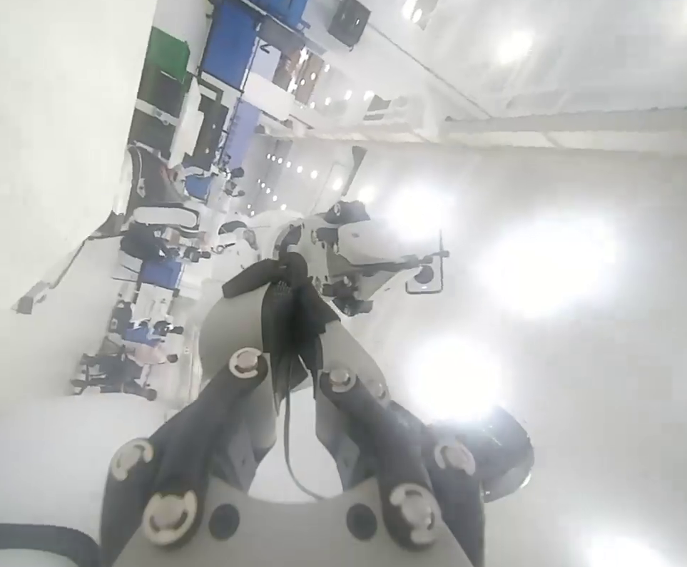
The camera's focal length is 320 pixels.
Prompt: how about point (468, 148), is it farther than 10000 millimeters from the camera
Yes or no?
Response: No

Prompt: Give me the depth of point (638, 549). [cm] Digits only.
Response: 176.5

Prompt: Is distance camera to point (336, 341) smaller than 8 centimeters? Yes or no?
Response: No

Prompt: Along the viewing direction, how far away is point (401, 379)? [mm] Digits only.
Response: 3653

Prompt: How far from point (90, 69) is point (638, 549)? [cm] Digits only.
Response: 276.3

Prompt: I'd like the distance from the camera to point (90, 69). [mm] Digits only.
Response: 368

